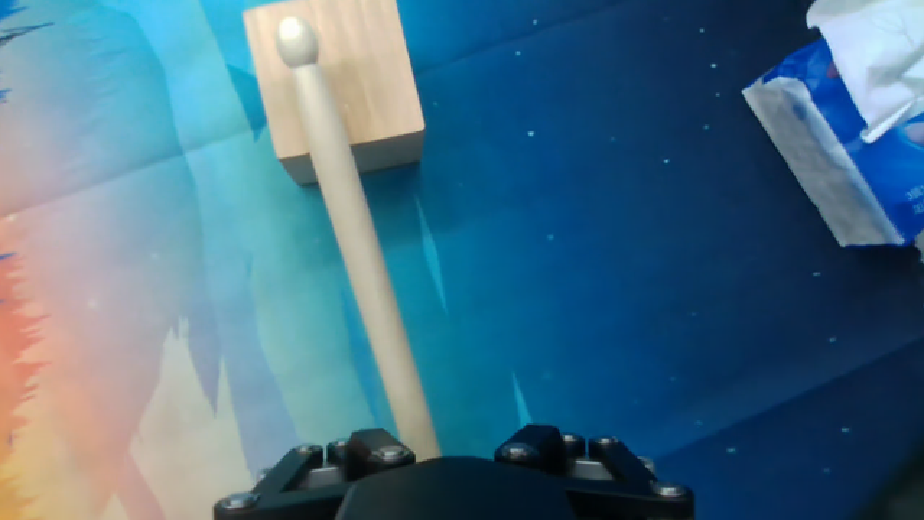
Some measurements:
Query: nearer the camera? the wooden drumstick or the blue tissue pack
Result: the wooden drumstick
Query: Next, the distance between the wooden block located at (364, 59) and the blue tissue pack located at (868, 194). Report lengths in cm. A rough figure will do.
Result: 22 centimetres
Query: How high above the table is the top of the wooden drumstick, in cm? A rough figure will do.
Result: 8 centimetres
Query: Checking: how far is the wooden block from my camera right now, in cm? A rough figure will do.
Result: 25 centimetres
